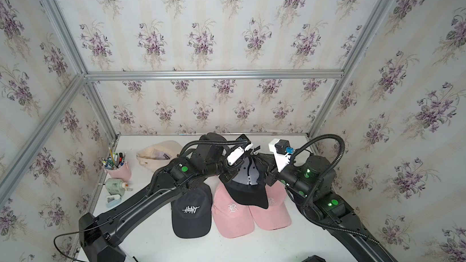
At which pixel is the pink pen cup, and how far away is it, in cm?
(115, 164), 99.1 cm
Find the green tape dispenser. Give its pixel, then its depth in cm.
(115, 186), 92.5 cm
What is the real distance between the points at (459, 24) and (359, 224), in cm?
62.8
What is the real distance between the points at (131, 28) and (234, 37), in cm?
42.5
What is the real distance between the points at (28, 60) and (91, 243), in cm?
64.6
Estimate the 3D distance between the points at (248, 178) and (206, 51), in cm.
58.8
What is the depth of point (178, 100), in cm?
111.9
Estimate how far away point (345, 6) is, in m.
0.793
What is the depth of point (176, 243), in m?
0.850
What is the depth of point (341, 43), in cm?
89.4
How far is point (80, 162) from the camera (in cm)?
96.4
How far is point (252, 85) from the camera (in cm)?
106.1
